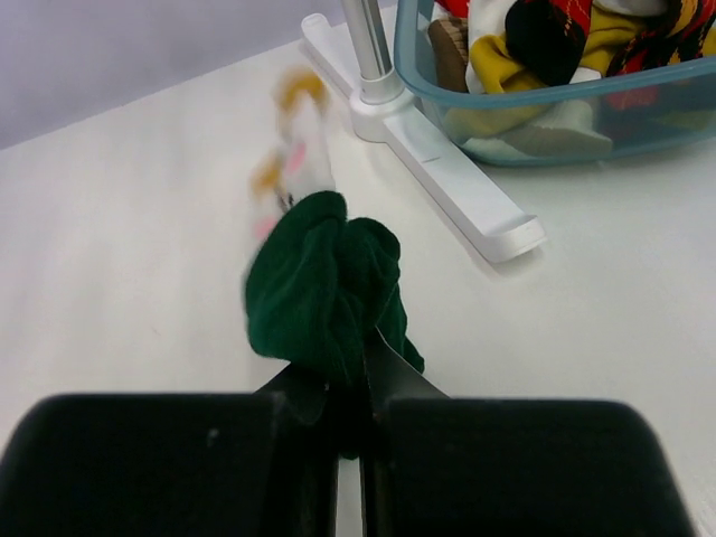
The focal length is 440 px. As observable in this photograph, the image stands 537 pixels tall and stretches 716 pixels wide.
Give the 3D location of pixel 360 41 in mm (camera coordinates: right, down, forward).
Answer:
(1, -159, 303)

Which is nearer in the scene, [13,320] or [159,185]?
[13,320]

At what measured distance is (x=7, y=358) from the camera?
0.988ft

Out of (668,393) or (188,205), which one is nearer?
(668,393)

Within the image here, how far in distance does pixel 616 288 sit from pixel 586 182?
0.262 feet

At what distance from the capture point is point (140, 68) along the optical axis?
0.495m

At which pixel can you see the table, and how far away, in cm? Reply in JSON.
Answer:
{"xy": [134, 280], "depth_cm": 31.8}

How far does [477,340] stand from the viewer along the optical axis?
0.755ft

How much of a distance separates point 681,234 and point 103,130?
20.68 inches

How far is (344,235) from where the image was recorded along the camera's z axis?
12.3cm

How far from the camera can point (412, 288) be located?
25.9cm

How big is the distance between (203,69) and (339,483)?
48.7 centimetres

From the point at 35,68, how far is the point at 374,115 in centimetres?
40.1

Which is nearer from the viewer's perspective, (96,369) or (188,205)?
(96,369)

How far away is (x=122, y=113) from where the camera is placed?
0.482m

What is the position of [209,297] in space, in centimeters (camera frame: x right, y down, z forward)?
(-9.9, 1.7, 29.1)

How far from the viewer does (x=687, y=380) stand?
195 mm

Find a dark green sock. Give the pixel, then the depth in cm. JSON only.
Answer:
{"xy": [319, 285], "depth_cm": 10.2}

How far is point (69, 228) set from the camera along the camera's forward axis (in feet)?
1.233
